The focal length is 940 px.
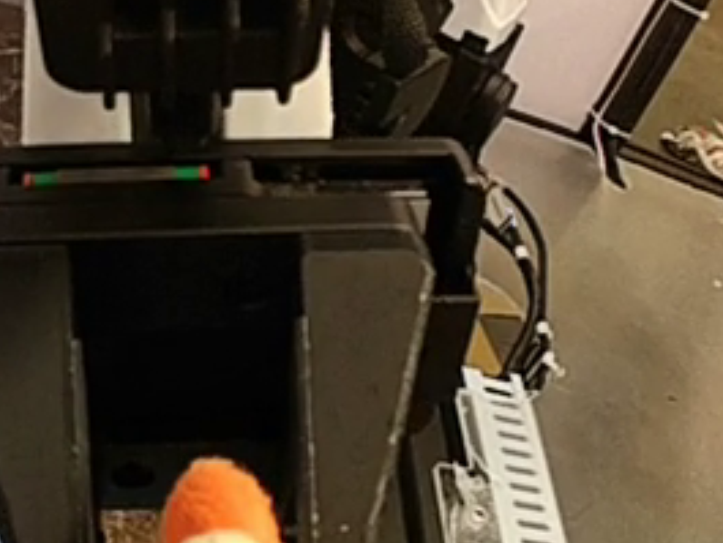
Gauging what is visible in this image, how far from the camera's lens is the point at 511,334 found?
547 mm

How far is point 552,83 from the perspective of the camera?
77.7cm

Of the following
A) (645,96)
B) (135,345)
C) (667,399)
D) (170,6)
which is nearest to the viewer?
(170,6)

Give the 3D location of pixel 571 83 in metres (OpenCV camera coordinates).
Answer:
(0.182, -0.158, 0.779)

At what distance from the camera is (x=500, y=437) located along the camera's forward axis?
0.470m

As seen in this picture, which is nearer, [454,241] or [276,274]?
[276,274]

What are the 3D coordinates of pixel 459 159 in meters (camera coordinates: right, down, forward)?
(0.017, -0.019, 0.159)

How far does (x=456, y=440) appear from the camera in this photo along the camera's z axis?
1.489 feet

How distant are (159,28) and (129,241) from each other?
0.037 m

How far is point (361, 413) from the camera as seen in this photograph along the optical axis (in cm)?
12.1

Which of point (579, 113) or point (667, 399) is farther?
point (579, 113)

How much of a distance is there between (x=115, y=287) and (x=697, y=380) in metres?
0.530

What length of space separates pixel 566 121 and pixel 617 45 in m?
0.082

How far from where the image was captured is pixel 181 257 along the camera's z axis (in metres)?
0.135

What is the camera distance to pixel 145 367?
154mm

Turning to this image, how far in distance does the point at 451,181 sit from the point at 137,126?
0.179 ft

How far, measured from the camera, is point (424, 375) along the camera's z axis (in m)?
0.169

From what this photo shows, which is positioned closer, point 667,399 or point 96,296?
point 96,296

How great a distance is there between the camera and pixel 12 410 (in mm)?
114

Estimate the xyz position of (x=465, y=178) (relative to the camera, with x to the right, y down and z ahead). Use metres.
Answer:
(0.018, -0.016, 0.158)

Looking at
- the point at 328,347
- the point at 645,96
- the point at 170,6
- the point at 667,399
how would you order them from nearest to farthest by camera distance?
1. the point at 170,6
2. the point at 328,347
3. the point at 667,399
4. the point at 645,96

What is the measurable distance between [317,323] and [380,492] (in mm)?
25

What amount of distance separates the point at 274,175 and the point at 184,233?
0.026 metres
